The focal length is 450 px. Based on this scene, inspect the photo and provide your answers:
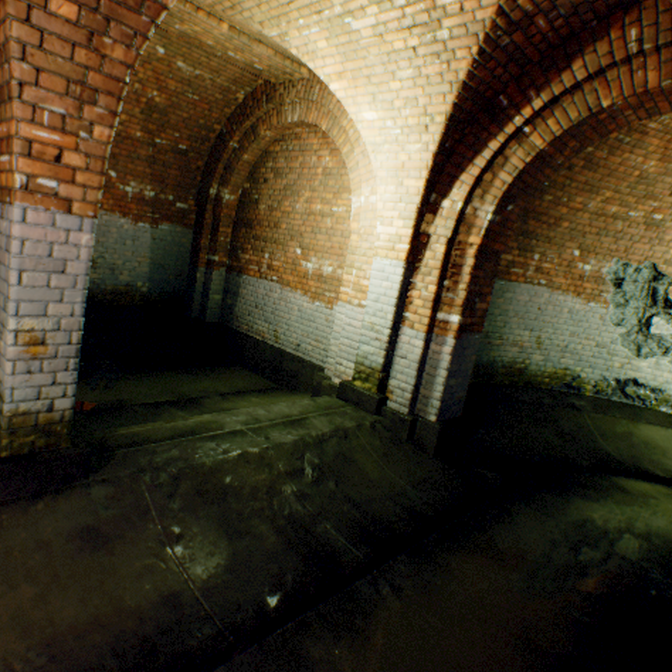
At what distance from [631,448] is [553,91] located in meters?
5.57

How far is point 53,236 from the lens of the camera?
256 centimetres

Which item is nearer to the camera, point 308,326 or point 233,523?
point 233,523

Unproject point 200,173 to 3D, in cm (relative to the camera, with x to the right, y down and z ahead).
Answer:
(-259, -309, 830)

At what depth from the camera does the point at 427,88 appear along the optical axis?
4.58 metres

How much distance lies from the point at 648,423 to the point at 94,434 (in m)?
8.38

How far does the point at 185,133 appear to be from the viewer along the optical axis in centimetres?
761

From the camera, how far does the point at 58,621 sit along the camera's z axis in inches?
90.9

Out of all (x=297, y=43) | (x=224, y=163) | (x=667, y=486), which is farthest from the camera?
(x=224, y=163)

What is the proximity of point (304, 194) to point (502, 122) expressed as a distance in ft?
10.9

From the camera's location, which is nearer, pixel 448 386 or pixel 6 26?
pixel 6 26

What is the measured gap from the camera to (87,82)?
2432 millimetres

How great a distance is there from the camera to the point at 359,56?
4746 millimetres

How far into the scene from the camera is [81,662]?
85.6 inches

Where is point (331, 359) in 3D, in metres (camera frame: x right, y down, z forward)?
(-0.10, 0.33, 6.57)

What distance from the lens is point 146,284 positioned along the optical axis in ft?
27.0

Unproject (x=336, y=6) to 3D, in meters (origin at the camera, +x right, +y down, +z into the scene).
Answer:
(-0.01, -3.22, 4.36)

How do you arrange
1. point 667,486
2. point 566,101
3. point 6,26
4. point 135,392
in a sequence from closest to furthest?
point 6,26, point 566,101, point 135,392, point 667,486

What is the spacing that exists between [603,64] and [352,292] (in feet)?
11.1

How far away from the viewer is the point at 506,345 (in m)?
7.54

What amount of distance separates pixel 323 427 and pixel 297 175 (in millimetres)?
4405

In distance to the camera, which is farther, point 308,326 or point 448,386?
point 308,326

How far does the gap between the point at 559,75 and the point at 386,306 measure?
282cm
